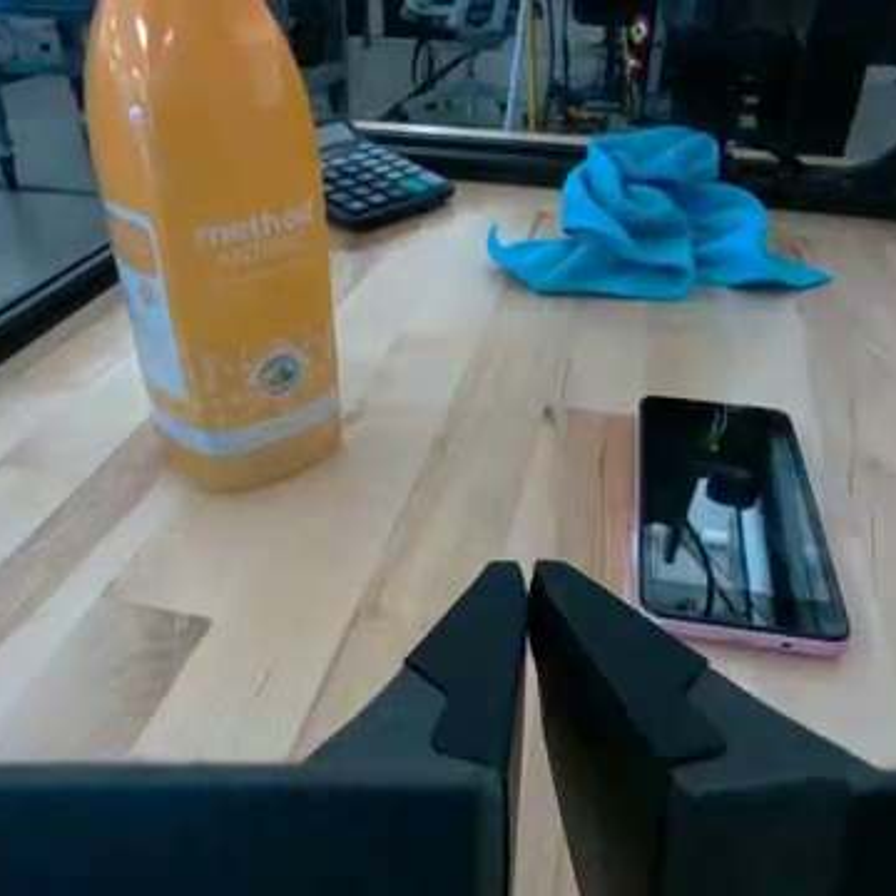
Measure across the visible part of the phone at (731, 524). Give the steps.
True span ≈ 7.5 cm
Edge pixels: (639, 520), (823, 529)
Apparent span = √((823 − 639)² + (529 − 520)²) = 184 px
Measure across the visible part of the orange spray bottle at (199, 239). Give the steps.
True span ≈ 7.9 cm
Edge pixels: (116, 255), (321, 217)
Apparent span = √((321 − 116)² + (255 − 217)²) = 208 px
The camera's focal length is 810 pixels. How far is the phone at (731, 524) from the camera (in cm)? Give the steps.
Depth = focal length × true span / apparent span = 810 × 7.5 / 184 = 33.0 cm
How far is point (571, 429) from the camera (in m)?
0.399
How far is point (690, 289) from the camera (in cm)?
53.1
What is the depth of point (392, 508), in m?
0.345
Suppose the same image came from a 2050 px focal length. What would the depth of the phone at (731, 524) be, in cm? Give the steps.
Depth = focal length × true span / apparent span = 2050 × 7.5 / 184 = 83.6 cm
